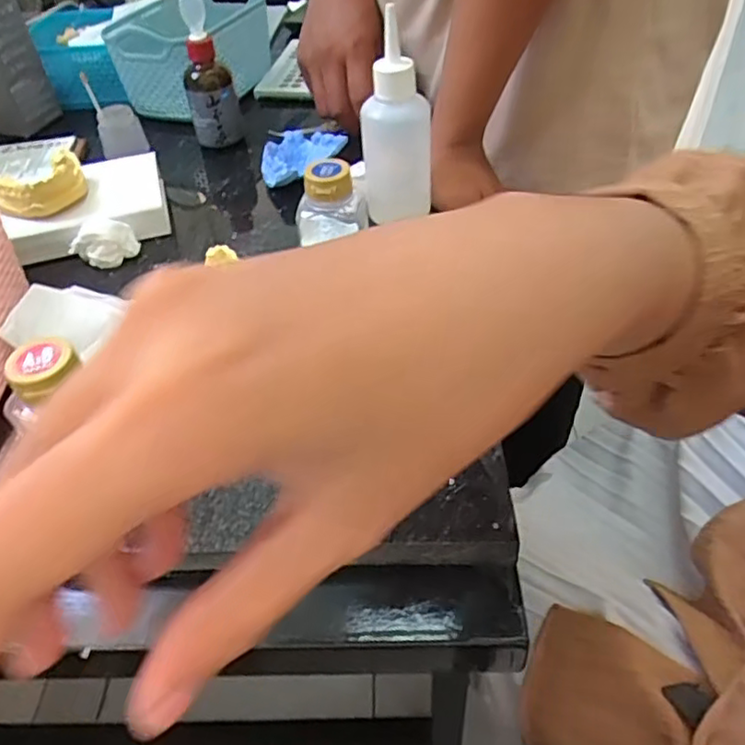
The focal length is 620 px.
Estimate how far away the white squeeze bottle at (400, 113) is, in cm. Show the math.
Edge pixels: (393, 3), (396, 221)
Physical size ≈ 14.6 cm
Size in pixels = √((396 − 393)² + (221 − 3)²) = 218 px
Depth = focal length × physical size / size in pixels = 620 × 14.6 / 218 = 41.5 cm
